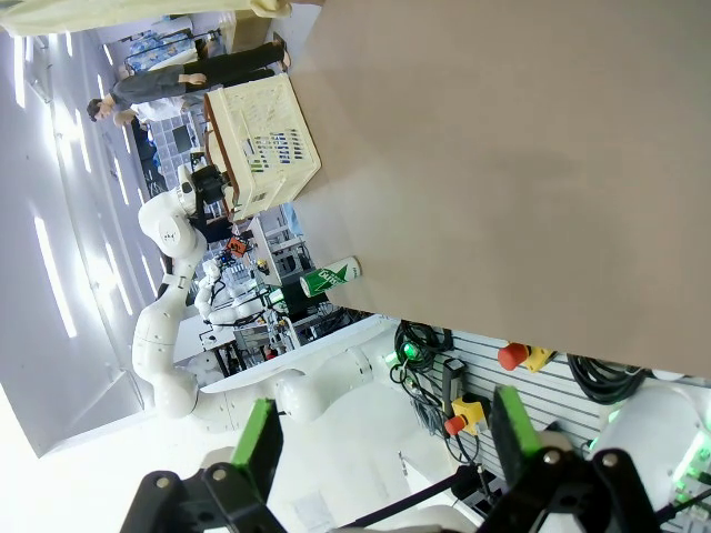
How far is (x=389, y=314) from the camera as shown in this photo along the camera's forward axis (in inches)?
32.01

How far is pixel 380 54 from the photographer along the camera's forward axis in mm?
493

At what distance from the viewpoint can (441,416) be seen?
3.273ft

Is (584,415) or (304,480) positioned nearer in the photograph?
(584,415)

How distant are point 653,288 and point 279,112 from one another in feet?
2.526

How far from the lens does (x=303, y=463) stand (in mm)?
1726

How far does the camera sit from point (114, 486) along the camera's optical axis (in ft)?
4.795

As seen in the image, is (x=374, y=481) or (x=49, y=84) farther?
(x=49, y=84)

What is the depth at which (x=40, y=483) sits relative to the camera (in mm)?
1333

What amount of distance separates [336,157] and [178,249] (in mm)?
471

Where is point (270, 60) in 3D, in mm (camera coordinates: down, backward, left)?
(-1505, -2499, 634)

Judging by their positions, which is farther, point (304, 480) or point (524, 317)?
point (304, 480)

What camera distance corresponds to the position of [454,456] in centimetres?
99.9

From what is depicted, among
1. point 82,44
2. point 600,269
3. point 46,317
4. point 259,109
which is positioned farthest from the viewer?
point 82,44

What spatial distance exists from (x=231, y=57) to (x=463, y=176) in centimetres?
252.7

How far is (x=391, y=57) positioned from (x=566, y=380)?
0.537 metres

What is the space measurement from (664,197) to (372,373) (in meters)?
0.916

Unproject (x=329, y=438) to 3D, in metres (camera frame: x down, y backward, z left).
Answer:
(0.753, -1.763, 0.147)

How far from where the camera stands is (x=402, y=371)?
3.380ft

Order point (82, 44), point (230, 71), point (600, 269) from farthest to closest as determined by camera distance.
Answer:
point (82, 44)
point (230, 71)
point (600, 269)

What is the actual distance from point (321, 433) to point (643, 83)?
1799 mm

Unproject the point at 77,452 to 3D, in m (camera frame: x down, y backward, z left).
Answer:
(0.826, -1.419, 1.326)

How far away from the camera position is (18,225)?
74.16 inches
